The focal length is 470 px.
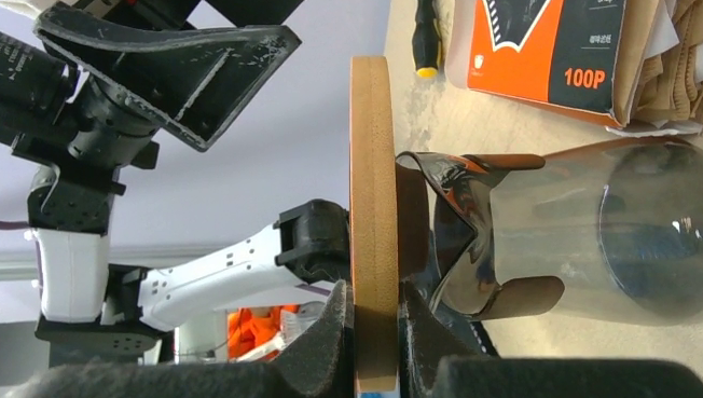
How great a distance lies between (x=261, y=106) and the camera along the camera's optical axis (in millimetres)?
754

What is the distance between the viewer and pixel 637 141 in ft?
0.662

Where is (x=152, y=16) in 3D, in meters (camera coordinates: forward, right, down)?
(0.291, -0.121, -0.111)

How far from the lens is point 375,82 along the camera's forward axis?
0.488 ft

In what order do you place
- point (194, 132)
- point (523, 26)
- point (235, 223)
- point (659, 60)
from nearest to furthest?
point (659, 60), point (523, 26), point (194, 132), point (235, 223)

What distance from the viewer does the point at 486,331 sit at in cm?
39.2

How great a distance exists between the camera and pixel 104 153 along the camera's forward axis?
0.370 metres

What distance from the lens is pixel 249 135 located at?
78.5 centimetres

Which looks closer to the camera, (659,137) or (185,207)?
(659,137)

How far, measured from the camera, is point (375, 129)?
0.462 feet

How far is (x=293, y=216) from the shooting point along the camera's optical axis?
527mm

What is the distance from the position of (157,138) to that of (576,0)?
2.259 feet

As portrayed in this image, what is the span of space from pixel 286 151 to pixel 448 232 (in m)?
0.686

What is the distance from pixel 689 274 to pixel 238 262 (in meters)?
0.442

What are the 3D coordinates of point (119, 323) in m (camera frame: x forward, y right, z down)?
(0.524, -0.254, 0.136)

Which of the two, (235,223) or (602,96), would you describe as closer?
(602,96)

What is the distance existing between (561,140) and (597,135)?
0.114 feet

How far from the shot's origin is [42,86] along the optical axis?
31.8 centimetres

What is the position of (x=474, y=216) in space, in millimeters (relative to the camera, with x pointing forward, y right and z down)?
(159, 42, 6)

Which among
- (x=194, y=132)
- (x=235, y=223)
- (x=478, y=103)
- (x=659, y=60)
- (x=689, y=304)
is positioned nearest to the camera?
(x=659, y=60)

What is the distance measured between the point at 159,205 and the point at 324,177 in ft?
0.967

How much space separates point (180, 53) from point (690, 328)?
0.285 metres

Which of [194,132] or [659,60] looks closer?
[659,60]
